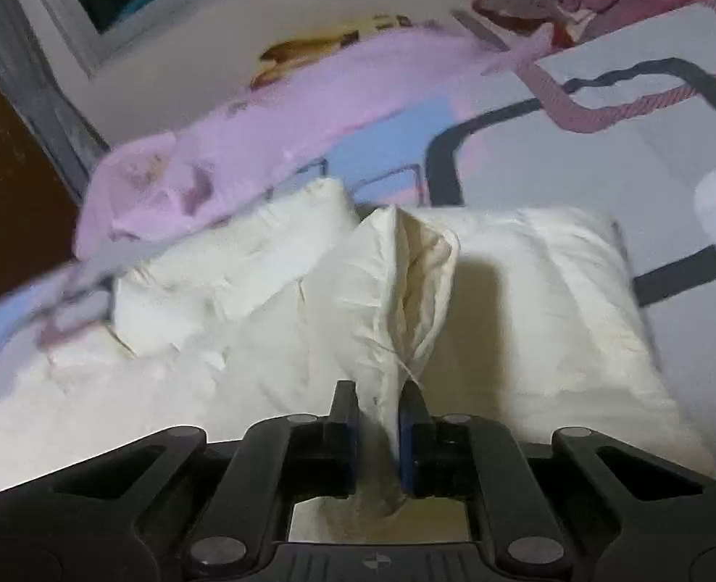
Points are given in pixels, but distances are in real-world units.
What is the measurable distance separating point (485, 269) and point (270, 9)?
1663mm

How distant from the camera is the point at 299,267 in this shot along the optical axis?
0.342 meters

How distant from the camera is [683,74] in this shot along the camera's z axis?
1.167 feet

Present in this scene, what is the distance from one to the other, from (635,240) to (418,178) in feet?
0.615

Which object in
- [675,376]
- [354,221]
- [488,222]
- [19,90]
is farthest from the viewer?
[19,90]

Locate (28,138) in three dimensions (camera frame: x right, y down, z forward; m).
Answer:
(-1.247, -0.554, 1.700)

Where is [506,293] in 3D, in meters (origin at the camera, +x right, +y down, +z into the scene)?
(0.066, 0.001, 0.236)

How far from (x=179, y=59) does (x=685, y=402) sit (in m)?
1.853

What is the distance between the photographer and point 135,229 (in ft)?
1.860

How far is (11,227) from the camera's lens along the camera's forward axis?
193.0 centimetres

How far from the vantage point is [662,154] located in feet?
1.018

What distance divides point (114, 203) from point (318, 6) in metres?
1.012

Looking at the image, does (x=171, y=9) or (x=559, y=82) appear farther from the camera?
(x=171, y=9)

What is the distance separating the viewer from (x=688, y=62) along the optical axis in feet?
1.188

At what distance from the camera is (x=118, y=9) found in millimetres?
1574

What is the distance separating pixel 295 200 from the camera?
1.249ft

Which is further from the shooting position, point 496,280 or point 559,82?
point 559,82
